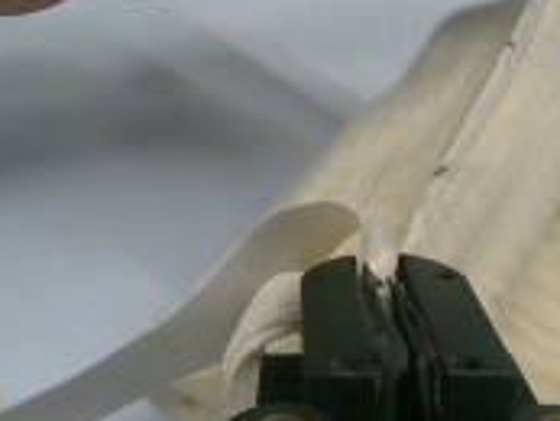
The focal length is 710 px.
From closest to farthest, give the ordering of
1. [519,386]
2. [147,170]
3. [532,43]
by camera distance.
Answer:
[519,386] → [532,43] → [147,170]

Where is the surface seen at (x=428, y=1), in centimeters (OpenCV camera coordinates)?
(5.9, -8.2, 28.4)

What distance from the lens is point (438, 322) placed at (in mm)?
84

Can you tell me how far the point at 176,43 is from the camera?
281 millimetres

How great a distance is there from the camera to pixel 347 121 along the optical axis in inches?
9.44

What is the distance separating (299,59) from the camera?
26.6 cm

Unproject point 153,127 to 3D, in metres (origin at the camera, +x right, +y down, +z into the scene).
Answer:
(-0.043, -0.028, 0.249)

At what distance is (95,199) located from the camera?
0.749ft

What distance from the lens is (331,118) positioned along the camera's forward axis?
241 millimetres

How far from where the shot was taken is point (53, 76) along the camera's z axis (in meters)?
0.276

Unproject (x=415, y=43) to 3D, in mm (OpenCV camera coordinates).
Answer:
(51, -62, 266)

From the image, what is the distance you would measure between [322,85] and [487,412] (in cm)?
19.3

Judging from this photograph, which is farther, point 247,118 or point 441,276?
point 247,118

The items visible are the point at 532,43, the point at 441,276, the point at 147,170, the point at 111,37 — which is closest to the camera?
the point at 441,276

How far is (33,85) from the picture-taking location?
273mm

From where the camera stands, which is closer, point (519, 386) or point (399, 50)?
point (519, 386)

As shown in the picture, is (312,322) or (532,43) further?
(532,43)

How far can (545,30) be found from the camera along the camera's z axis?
150mm

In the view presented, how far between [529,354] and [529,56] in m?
0.071

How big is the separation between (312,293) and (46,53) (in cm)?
22.6

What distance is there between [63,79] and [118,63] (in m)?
0.021

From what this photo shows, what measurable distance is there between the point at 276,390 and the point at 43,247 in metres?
0.150

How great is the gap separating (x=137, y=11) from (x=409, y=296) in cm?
23.8
